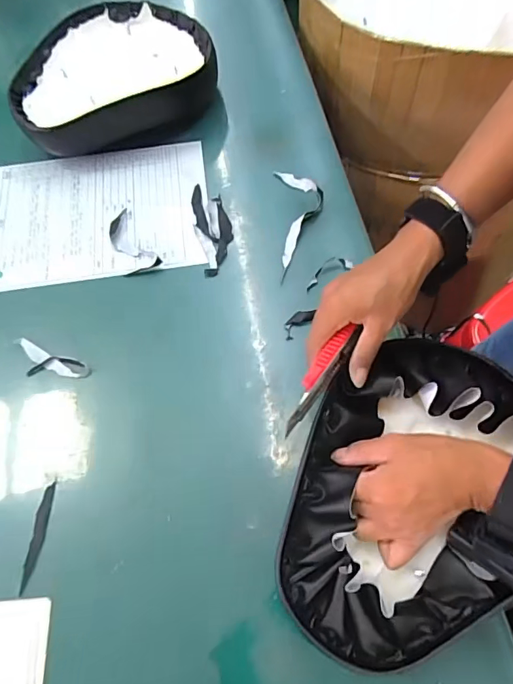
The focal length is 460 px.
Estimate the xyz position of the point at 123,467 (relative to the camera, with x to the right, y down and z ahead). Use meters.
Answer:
(-0.131, 0.129, 0.464)

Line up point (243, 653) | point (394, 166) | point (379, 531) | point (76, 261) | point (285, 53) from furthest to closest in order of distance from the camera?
point (394, 166) → point (285, 53) → point (76, 261) → point (243, 653) → point (379, 531)

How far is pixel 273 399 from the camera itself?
49.0 cm

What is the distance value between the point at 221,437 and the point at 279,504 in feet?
0.288

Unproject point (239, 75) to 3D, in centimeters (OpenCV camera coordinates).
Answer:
(-2.4, -40.9, 74.3)

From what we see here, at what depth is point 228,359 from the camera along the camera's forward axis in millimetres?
512

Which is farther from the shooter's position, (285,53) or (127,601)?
(285,53)

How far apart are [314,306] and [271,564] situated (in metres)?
0.275

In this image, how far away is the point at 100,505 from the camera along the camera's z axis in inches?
17.77

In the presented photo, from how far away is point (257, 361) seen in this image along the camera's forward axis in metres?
0.511

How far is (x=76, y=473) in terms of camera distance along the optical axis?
1.538 ft

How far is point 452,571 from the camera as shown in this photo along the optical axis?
35.8cm

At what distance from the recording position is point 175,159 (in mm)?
657

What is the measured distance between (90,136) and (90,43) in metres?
0.160

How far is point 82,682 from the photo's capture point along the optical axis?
0.389 meters

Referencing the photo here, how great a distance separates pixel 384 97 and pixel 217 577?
713 mm

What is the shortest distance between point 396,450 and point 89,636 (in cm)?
31.6

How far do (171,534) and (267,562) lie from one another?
9.4cm

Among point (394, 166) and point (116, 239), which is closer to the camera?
point (116, 239)

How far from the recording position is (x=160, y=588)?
41.4cm

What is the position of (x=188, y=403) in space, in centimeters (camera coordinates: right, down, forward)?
(-7.0, 6.8, 48.9)

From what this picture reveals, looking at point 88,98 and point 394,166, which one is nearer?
point 88,98

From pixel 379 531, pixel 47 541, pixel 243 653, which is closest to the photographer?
pixel 379 531
